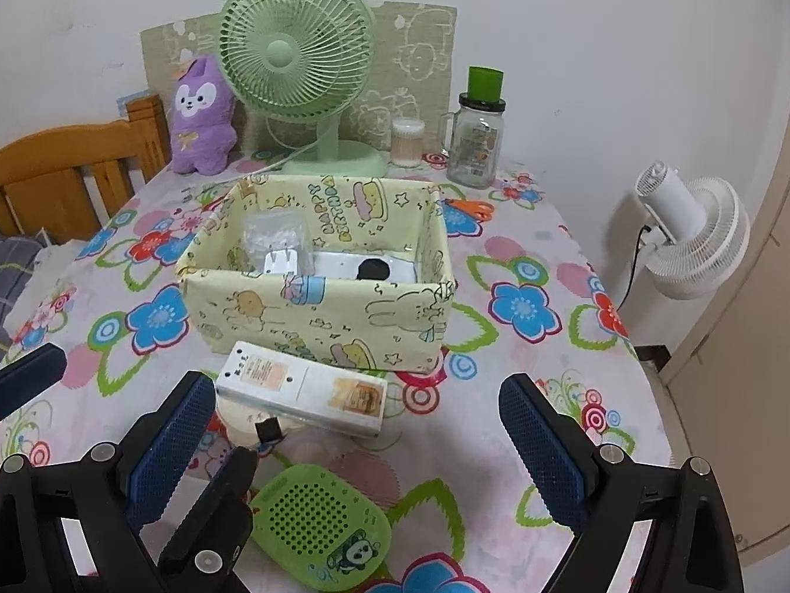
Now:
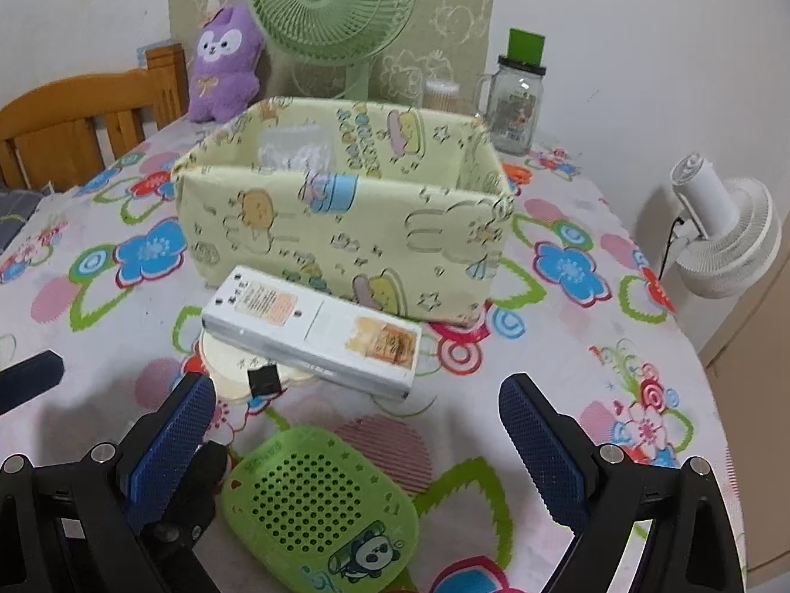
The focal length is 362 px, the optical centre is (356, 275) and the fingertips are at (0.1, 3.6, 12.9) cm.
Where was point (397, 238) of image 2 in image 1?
[361, 319]
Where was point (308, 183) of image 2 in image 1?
[287, 285]
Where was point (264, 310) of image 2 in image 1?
[263, 379]
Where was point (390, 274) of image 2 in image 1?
[359, 342]
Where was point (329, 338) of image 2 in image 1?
[315, 398]
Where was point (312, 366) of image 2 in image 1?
[304, 419]
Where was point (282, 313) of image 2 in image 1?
[278, 380]
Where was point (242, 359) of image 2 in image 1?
[250, 414]
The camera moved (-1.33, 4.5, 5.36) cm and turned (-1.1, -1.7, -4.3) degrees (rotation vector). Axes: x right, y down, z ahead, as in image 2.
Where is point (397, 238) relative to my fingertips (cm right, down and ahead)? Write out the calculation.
Same point in image 1: (361, 319)
Lens distortion: small
With the camera's turn undone = (361, 319) rotated by (1.1, 1.7, 4.3) degrees = (369, 313)
Parallax in y = 313 - 238 = 75 px
Pixels from centre = 313 - 275 = 38 px
Depth = (focal length · move down - pixels from centre · move ahead) / parallax = (362 · 4.5 - 38 · 5.36) / 75 = (1629 - 203.68) / 75 = 1425.32 / 75 = 19.0 cm
Right of the camera = (x - centre x) · depth / focal length = (397 - 356) · 19.0 / 362 = 2.2 cm
Down from the camera = (y - centre y) · depth / focal length = (238 - 275) · 19.0 / 362 = -1.9 cm
Offset = (right, down, depth) - fingertips = (2.2, -1.9, 19.0) - (0.1, 3.6, 12.9) = (2.1, -5.5, 6.1) cm
Would the fingertips close on that exact spot? no
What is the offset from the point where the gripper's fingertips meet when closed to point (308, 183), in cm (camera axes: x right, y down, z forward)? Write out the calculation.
Same point in image 1: (287, 285)
Lens distortion: small
With the camera's turn undone = (287, 285) rotated by (1.1, 1.7, 4.3) degrees = (298, 273)
Parallax in y = 273 - 183 = 90 px
Pixels from centre = 273 - 275 = -2 px
Depth = (focal length · move down - pixels from centre · move ahead) / parallax = (362 · 4.5 - (-2) · 5.36) / 90 = (1629 - (-10.72)) / 90 = 1639.72 / 90 = 18.2 cm
Right of the camera = (x - centre x) · depth / focal length = (308 - 356) · 18.2 / 362 = -2.4 cm
Down from the camera = (y - centre y) · depth / focal length = (183 - 275) · 18.2 / 362 = -4.6 cm
Offset = (right, down, depth) - fingertips = (-2.4, -4.6, 18.2) - (0.1, 3.6, 12.9) = (-2.5, -8.2, 5.3) cm
Would the fingertips close on that exact spot? no
